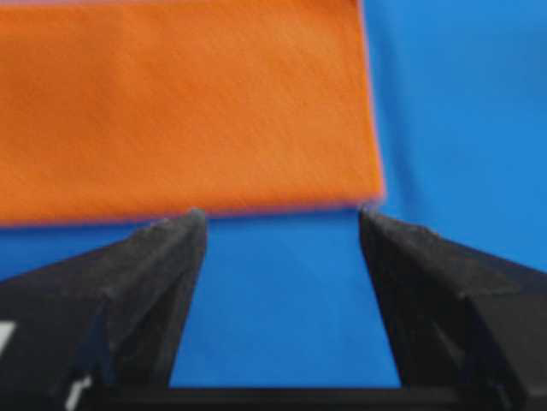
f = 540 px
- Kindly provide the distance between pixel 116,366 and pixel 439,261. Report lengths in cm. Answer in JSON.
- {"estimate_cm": 7}
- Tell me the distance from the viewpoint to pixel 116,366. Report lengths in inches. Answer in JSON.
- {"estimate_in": 4}
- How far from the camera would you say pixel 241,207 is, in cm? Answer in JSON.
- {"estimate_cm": 29}
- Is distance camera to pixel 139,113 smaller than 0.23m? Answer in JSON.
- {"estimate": false}
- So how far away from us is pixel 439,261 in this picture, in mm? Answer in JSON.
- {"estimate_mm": 112}
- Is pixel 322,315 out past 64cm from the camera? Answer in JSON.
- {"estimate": false}
